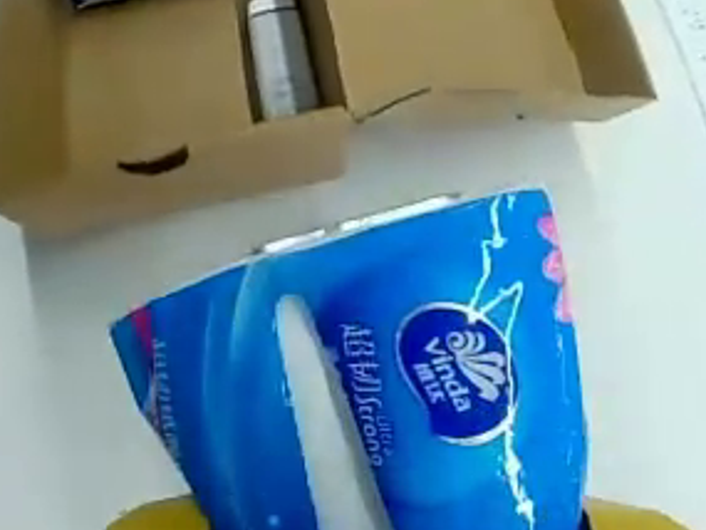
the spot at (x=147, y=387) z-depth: 88 millimetres
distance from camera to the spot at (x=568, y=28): 253 millimetres
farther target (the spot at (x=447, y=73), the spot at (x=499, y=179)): The spot at (x=499, y=179)
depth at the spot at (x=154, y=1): 270 millimetres
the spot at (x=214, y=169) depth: 205 millimetres
